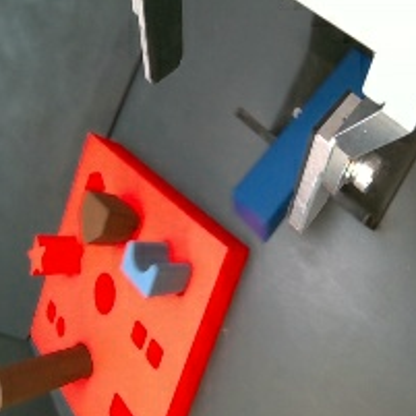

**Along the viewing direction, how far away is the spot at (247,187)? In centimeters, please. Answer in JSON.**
{"answer_cm": 22.7}

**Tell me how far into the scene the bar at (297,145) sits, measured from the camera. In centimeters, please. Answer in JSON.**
{"answer_cm": 23.8}

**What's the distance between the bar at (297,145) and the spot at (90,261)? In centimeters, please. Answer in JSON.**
{"answer_cm": 27.2}

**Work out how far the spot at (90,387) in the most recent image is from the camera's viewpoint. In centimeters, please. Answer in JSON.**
{"answer_cm": 37.6}

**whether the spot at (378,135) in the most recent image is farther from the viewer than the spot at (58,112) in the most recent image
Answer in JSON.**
{"answer": false}

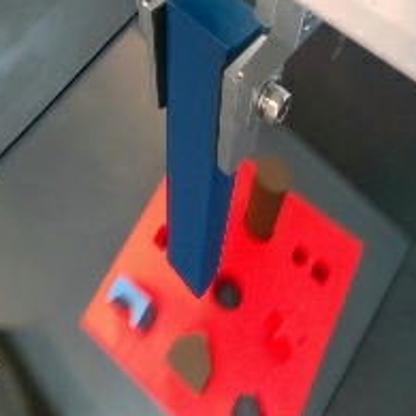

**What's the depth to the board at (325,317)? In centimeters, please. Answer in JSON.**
{"answer_cm": 36.7}

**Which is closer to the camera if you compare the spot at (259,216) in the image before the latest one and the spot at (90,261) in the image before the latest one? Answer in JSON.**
{"answer": "spot at (259,216) in the image before the latest one"}

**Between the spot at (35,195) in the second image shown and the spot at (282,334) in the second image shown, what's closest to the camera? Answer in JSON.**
{"answer": "spot at (282,334) in the second image shown"}

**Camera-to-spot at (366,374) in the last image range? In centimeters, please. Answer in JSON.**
{"answer_cm": 37.9}

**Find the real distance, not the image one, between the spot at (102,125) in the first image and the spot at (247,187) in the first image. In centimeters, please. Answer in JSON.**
{"answer_cm": 29.3}

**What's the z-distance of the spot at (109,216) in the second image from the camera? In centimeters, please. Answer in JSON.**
{"answer_cm": 45.4}

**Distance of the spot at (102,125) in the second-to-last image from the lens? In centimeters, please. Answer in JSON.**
{"answer_cm": 45.0}

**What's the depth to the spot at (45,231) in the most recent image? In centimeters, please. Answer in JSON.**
{"answer_cm": 44.9}

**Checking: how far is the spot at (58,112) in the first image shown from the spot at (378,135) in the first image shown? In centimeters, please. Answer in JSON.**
{"answer_cm": 42.9}

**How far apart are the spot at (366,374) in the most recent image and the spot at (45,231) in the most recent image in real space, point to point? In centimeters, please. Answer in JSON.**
{"answer_cm": 41.7}

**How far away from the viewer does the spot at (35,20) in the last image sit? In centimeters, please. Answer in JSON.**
{"answer_cm": 47.6}

